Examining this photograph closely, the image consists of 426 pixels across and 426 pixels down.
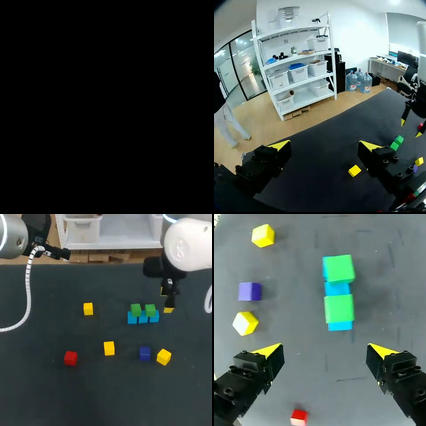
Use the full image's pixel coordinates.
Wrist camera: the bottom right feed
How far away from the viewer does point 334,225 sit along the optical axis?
175 millimetres

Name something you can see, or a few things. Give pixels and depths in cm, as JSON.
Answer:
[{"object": "green cubes", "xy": [339, 307], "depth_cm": 13.6}]

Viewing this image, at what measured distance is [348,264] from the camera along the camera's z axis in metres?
0.13

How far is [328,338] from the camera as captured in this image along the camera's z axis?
201mm

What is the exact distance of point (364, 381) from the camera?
204mm

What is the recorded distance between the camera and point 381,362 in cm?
7.5

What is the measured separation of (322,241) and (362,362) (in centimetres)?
21.6

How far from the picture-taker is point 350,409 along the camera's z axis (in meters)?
0.22

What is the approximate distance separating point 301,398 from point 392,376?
22.5cm

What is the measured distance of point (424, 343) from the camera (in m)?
0.18

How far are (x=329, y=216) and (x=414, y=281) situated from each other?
198 mm

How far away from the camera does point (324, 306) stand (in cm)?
19.6

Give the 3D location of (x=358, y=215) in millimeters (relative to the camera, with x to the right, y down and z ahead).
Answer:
(69, -190, 165)

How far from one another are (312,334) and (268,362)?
0.398ft

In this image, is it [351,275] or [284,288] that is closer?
[351,275]

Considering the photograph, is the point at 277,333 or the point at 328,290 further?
the point at 277,333

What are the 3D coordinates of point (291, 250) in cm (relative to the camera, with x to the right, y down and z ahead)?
(-5.1, -11.7, 19.1)
